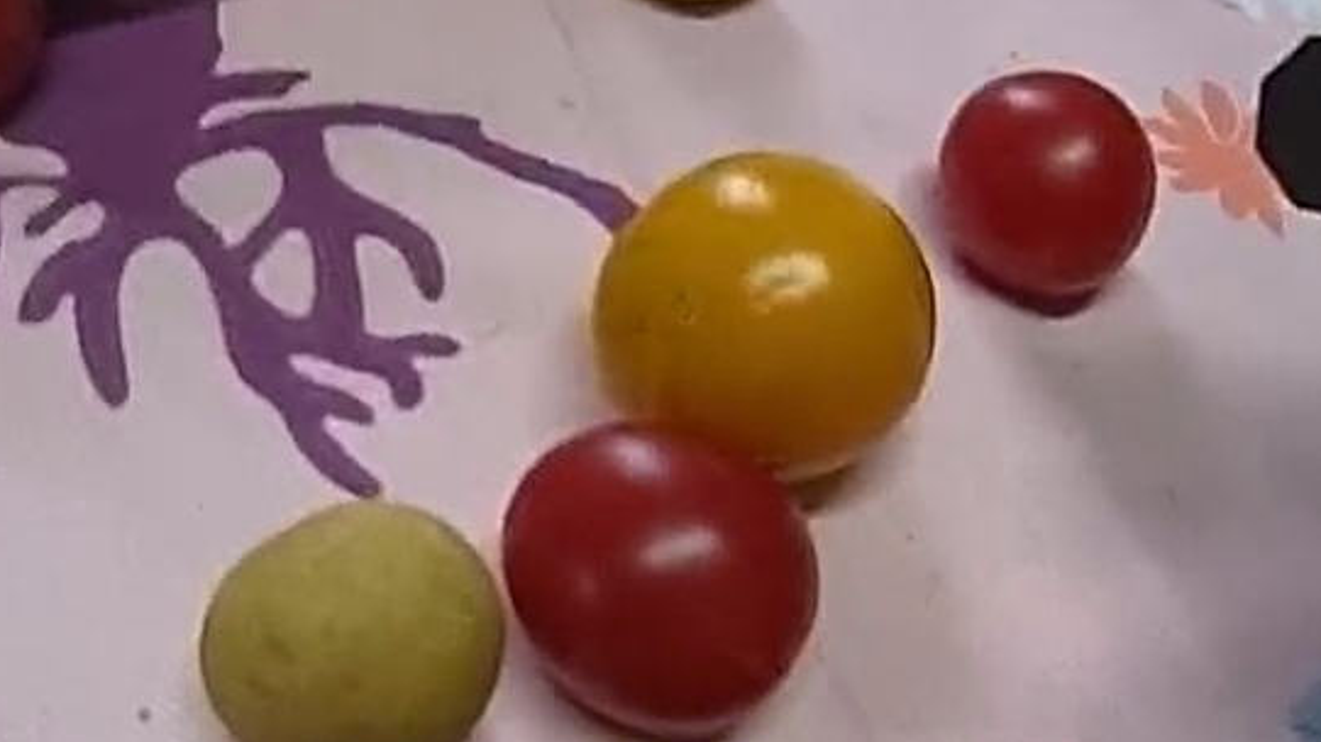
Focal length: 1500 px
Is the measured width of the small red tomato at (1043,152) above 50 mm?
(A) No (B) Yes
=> (A)
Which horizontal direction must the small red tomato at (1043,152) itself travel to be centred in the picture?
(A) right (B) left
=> (B)
